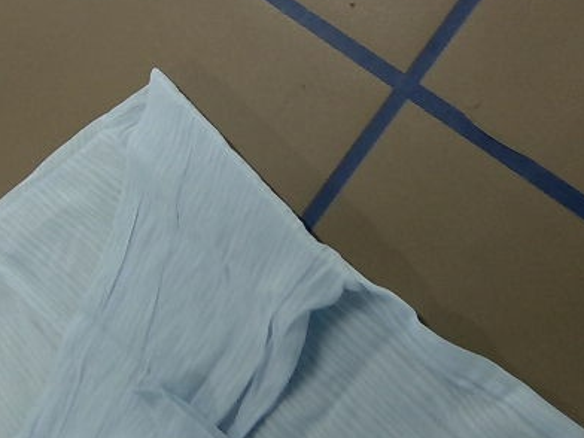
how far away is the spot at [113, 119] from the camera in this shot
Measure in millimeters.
It's 459 millimeters away.

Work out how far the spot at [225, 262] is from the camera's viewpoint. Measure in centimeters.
Around 39.5 centimeters.

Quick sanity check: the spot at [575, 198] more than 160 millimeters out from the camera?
yes

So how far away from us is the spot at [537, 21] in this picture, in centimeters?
It's roughly 34.6 centimeters from the lens.

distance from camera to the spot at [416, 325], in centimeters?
35.3 centimeters, roughly.

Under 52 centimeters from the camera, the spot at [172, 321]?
yes

